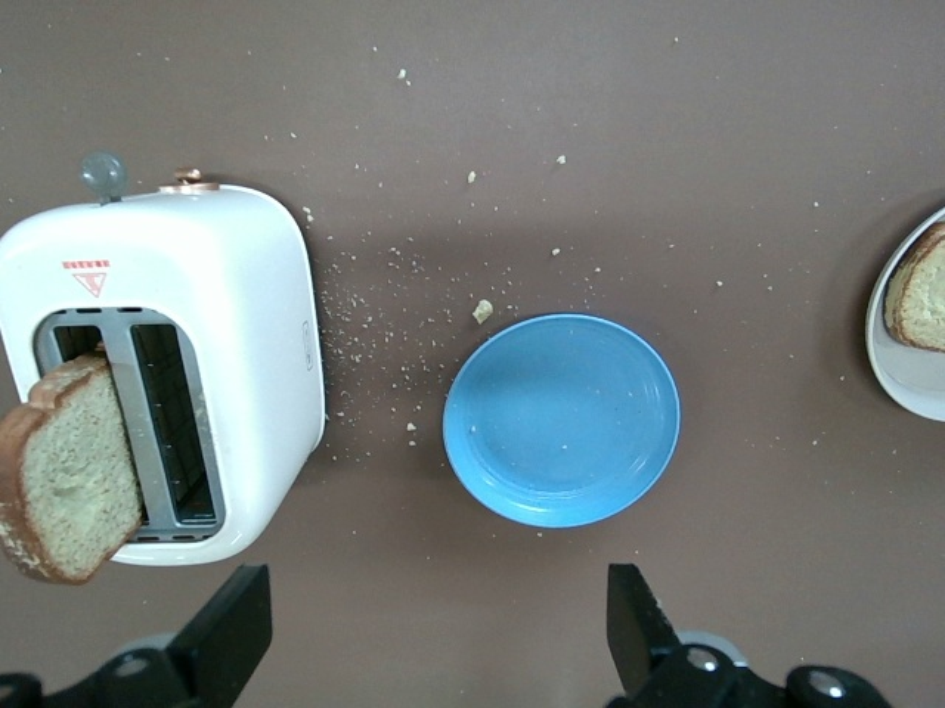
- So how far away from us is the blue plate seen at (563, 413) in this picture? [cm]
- 49.2 centimetres
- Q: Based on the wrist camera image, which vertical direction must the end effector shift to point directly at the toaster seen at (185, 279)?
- Up
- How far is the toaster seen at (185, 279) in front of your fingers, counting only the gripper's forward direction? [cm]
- 14.1 centimetres
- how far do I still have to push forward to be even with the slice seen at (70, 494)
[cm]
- 12.7 centimetres
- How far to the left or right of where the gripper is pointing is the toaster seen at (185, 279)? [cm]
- Left 14.2 centimetres
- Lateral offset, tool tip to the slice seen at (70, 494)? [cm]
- Left 20.0 centimetres
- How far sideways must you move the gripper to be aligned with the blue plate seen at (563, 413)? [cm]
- Right 8.3 centimetres
